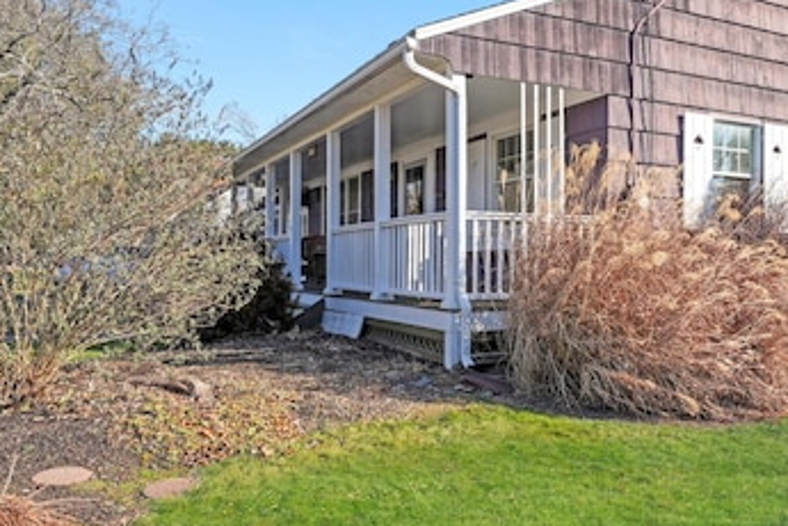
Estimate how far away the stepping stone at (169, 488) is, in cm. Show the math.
Edges: (142, 491), (197, 483)
Actual span: about 32.5 cm
Span in the image = sqrt((197 - 142)^2 + (491 - 483)^2) = 56 px
Focal length: about 790 px
Distance = focal length * actual span / span in the image = 790 * 32.5 / 56 = 458.5 cm
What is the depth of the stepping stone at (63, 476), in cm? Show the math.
Edges: (31, 478), (93, 474)
Actual span: about 37.1 cm
Span in the image = sqrt((93 - 31)^2 + (478 - 474)^2) = 62 px
Distance = focal length * actual span / span in the image = 790 * 37.1 / 62 = 472.7 cm
